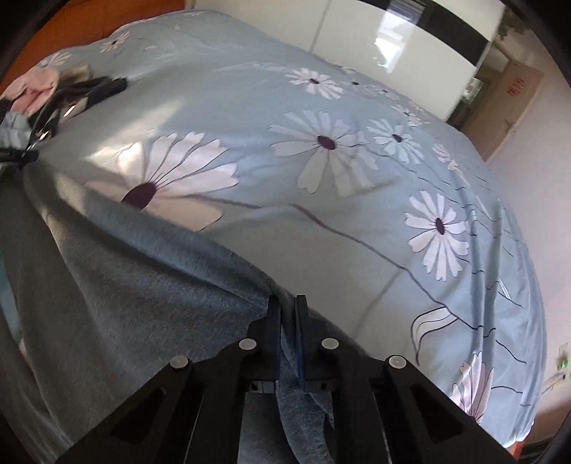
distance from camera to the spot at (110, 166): 19 centimeters.
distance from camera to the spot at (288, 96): 39 centimeters.
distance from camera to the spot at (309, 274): 18 centimeters.
